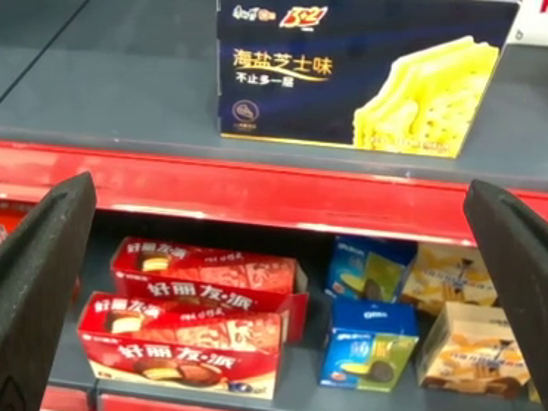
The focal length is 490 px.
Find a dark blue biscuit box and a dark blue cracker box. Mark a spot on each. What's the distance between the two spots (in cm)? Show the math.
Dark blue biscuit box: pixel (374, 332), depth ≈ 46.6 cm
Dark blue cracker box: pixel (361, 49), depth ≈ 24.0 cm
Offset in the image plane ≈ 20.9 cm
Depth offset = 46.6 − 24.0 = 22.6 cm
Total distance = √(offset in the image plane² + depth offset²) = √(20.9² + 22.6²) = 30.8 cm
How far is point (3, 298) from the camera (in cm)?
8.1
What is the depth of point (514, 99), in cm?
32.7
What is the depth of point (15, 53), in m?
0.361
